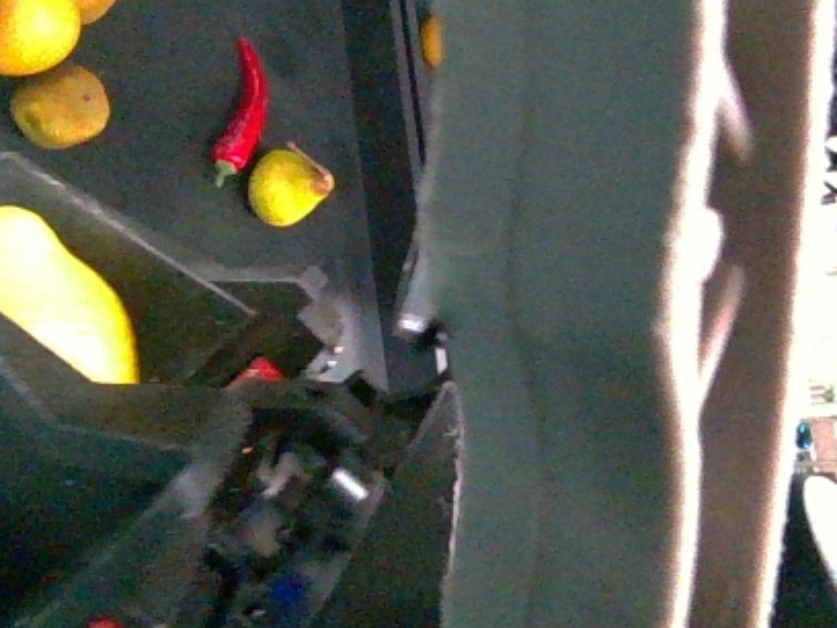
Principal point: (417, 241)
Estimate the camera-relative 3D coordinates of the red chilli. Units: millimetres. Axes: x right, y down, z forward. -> (-154, -110, 745)
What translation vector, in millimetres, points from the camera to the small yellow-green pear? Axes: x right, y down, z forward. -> (-119, -51, 748)
